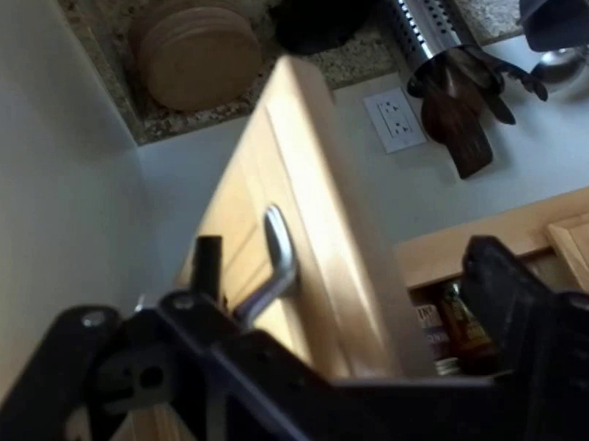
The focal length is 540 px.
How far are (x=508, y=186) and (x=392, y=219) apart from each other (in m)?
0.184

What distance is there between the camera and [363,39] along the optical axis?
36.68 inches

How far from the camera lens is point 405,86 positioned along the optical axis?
844 mm

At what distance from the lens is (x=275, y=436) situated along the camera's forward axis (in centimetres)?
8.2

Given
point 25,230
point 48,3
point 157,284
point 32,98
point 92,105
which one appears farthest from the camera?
point 157,284

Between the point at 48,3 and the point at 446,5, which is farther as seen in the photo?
the point at 446,5

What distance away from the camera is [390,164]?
2.849 ft

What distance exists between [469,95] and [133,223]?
1.655 feet

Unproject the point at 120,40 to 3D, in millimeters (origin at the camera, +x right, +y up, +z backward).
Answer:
(-267, 276, -805)

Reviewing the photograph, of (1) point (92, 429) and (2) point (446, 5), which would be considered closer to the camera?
(1) point (92, 429)

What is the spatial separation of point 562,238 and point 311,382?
43.7 centimetres

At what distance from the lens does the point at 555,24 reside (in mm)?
678

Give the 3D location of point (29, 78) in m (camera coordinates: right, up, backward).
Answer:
(-0.218, 0.118, -0.427)

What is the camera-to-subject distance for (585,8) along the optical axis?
0.679 meters

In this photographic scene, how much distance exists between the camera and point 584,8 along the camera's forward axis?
68.1 centimetres

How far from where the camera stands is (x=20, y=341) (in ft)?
0.947

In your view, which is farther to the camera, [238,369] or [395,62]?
[395,62]

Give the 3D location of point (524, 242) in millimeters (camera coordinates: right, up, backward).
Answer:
(195, -19, -480)

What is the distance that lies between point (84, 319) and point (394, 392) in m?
0.062

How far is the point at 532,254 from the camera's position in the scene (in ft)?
1.586

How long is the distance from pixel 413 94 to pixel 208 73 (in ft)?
1.048

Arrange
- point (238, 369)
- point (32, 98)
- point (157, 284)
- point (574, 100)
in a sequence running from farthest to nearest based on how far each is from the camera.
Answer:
point (574, 100)
point (157, 284)
point (32, 98)
point (238, 369)

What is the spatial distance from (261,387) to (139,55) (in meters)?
0.769
